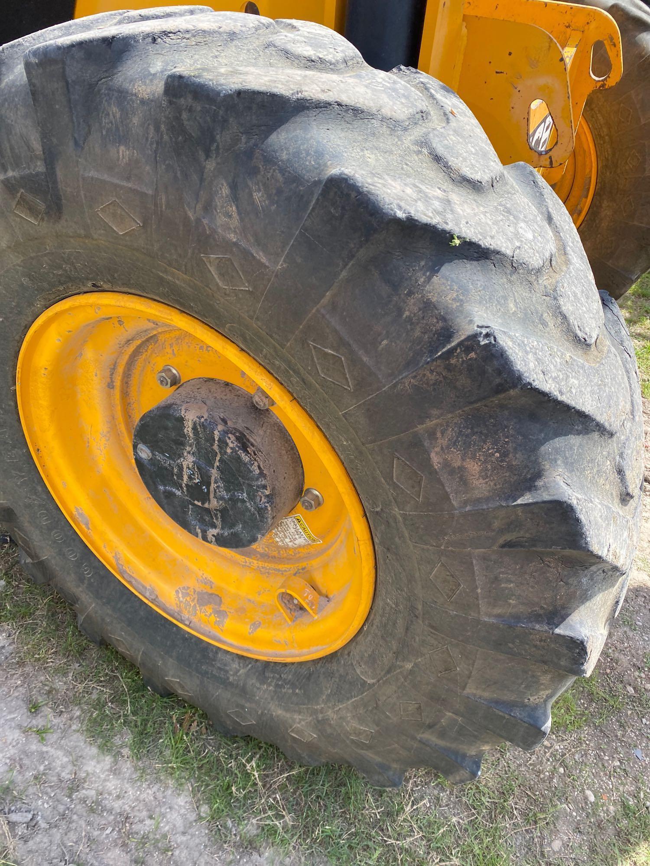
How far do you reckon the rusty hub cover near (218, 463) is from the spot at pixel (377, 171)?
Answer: 0.431 meters
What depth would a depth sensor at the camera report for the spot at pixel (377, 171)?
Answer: 0.861 meters
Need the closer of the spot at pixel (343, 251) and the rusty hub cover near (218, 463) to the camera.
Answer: the spot at pixel (343, 251)
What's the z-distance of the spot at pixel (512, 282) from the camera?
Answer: 0.882 meters
